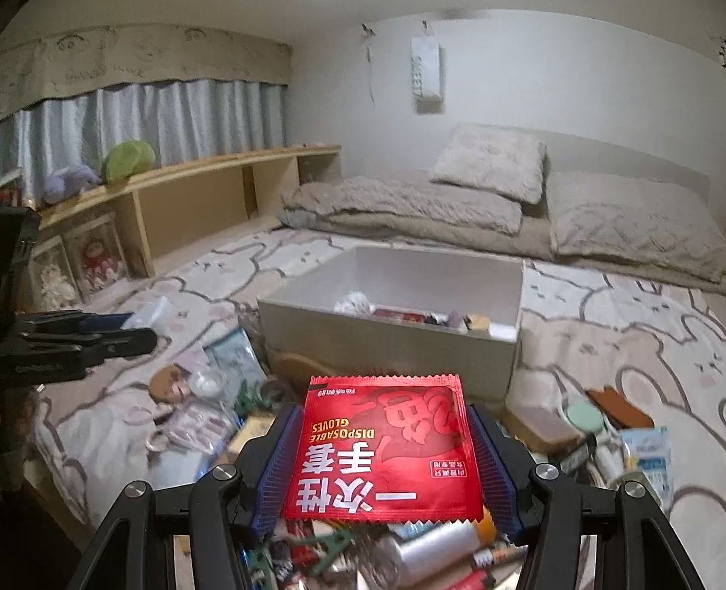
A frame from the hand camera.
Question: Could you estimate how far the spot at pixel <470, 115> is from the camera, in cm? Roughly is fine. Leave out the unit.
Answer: 114

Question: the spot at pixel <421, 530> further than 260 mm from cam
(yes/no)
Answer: no

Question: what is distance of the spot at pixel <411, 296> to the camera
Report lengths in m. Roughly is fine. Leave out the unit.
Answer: 0.58

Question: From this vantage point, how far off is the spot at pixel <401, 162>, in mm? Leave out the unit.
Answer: 1370

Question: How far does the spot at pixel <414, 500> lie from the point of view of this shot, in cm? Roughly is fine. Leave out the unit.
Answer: 9

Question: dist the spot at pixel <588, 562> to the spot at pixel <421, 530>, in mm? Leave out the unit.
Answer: 154

